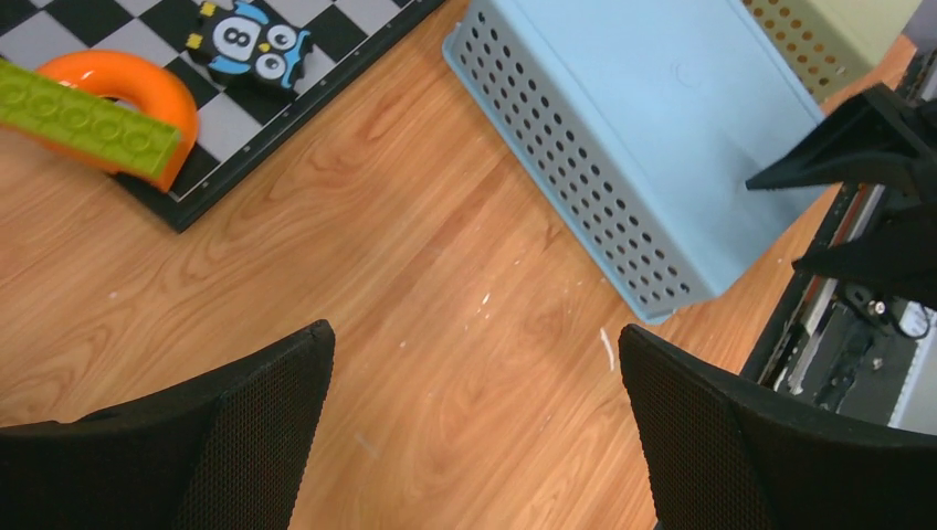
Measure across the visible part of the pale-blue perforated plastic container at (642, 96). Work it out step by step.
Actual span ≈ 21.0 cm
Opposite edges: (541, 189), (758, 28)
Span in the image = √((758 − 541)² + (189 − 28)²) = 270 px
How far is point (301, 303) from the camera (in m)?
0.324
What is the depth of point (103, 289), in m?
0.294
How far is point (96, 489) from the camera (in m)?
0.057
